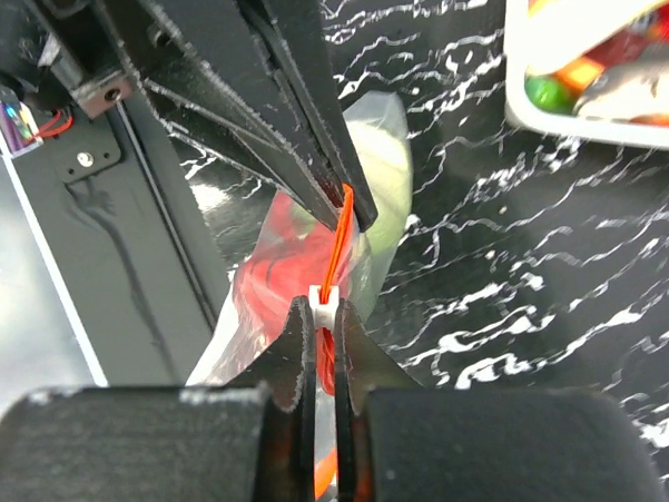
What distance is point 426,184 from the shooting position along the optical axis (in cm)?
45.7

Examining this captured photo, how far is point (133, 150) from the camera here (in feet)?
1.485

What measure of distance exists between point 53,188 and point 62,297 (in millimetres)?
114

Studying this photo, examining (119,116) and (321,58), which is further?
(119,116)

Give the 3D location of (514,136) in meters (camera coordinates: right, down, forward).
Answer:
(0.191, -0.121, 0.460)

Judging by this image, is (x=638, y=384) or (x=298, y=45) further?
(x=638, y=384)

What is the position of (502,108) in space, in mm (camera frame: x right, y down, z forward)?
(178, -151, 460)

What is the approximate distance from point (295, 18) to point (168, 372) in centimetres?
41.7

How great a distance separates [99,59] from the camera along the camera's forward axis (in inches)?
5.34

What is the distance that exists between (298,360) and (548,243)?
433 mm

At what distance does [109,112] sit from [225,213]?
0.162 metres

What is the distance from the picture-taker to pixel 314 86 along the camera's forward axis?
0.116 metres

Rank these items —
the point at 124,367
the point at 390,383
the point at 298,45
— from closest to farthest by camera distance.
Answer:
the point at 390,383, the point at 298,45, the point at 124,367

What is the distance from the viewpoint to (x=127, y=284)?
447 mm

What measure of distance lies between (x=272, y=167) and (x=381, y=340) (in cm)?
33.4

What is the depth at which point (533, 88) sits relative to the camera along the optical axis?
1.236 feet

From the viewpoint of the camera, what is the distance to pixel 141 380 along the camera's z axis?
17.50 inches

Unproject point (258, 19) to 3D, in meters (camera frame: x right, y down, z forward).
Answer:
(-0.019, -0.058, 0.107)

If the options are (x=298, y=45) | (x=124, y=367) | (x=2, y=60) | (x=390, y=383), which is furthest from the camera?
(x=124, y=367)

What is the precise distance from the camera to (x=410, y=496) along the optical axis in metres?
0.029

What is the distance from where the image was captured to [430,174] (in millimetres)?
457

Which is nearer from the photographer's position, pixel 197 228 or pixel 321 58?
pixel 321 58

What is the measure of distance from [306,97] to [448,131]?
37.5cm
